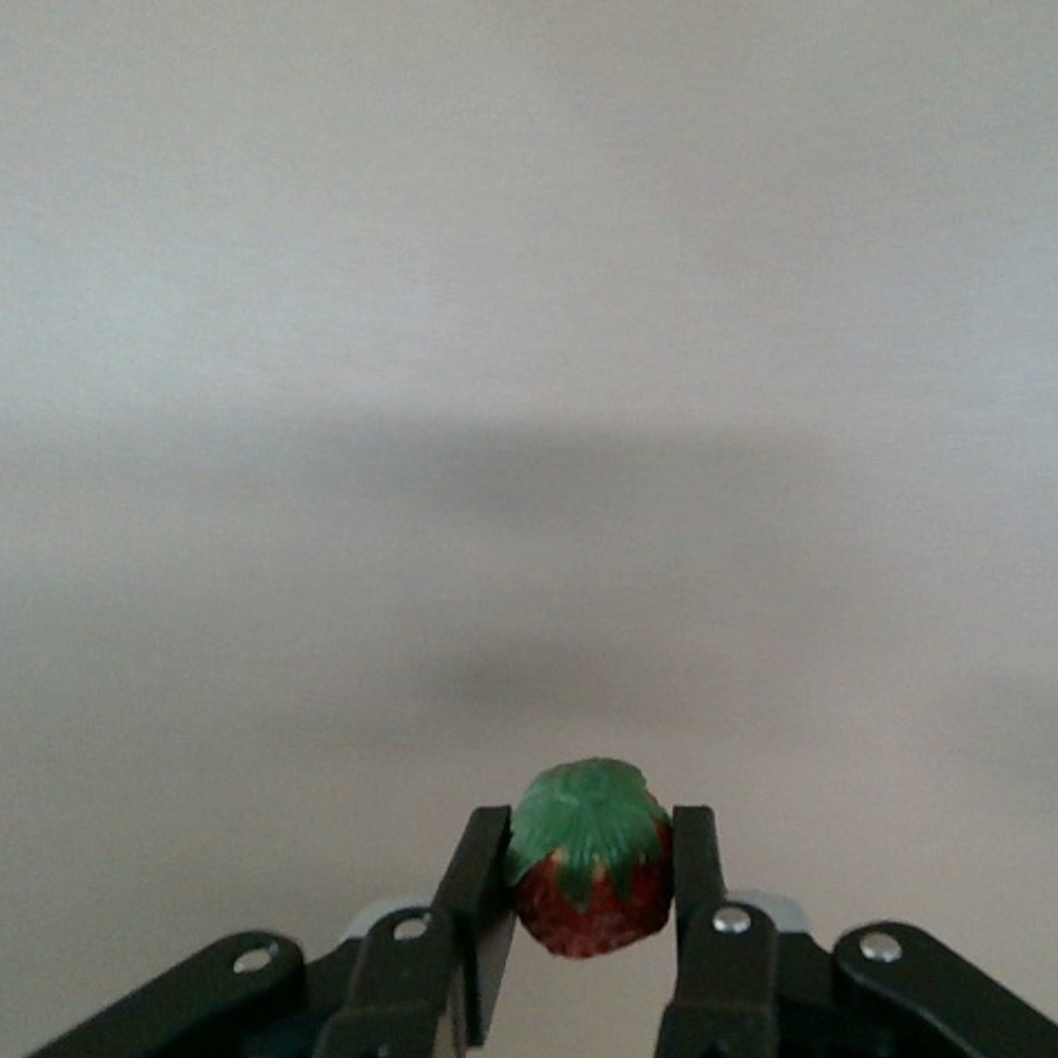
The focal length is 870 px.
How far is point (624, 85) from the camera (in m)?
0.28
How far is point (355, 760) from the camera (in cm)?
34.1
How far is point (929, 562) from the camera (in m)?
0.29
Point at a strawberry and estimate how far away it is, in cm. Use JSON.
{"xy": [591, 885], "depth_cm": 13.8}
